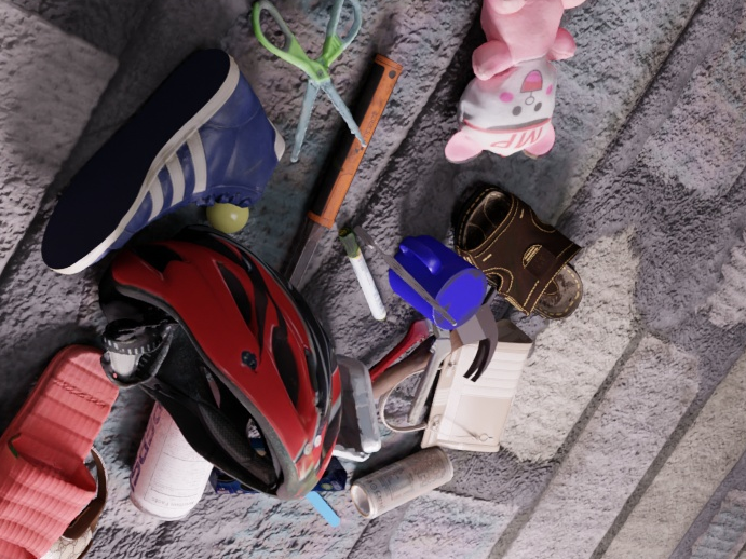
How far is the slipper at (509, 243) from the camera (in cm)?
122.1
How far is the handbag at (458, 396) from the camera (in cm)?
129.6
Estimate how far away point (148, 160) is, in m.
0.828
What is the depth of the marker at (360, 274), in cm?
111.2
